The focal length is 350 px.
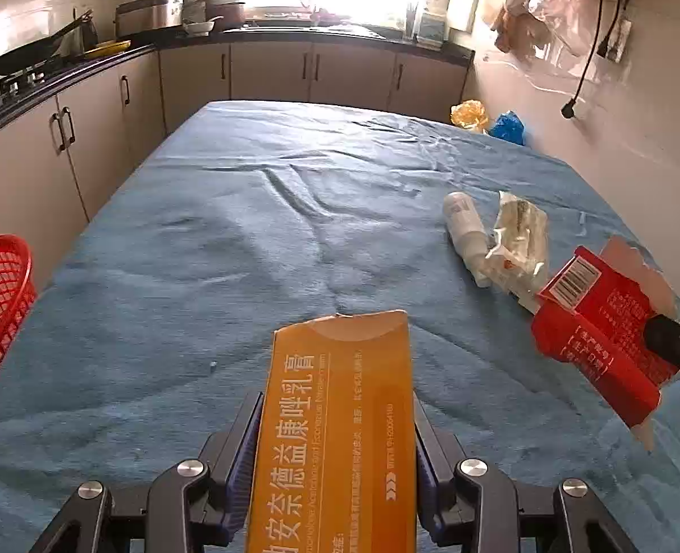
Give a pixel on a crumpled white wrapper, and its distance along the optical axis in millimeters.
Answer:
(517,245), 260 millimeters

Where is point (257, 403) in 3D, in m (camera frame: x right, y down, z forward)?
(-0.026, 0.040, 0.104)

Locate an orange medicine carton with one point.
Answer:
(335, 472)

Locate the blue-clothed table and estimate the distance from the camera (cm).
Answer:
(221,250), 24.6 cm

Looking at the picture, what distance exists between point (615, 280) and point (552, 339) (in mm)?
62

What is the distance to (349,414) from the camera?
93mm

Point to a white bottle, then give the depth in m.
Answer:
[466,228], 0.273 m

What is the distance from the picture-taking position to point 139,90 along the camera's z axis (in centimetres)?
117.5

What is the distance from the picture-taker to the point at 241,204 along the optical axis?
0.295 meters

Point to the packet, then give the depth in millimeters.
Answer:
(602, 336), 112 millimeters

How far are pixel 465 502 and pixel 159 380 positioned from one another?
0.528 ft

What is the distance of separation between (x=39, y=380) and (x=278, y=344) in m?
0.166

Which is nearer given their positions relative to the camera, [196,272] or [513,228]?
[196,272]

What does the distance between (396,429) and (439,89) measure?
66.35 inches

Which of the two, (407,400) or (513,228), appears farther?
(513,228)

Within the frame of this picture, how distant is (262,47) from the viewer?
1.300 metres

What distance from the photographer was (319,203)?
1.021 feet

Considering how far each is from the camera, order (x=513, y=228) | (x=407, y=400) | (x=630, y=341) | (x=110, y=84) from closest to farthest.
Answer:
(x=407, y=400), (x=630, y=341), (x=513, y=228), (x=110, y=84)

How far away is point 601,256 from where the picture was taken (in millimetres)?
149

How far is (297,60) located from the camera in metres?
1.350

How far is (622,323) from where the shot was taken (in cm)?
13.2

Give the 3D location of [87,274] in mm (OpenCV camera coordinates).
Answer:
(-186, -6, 210)
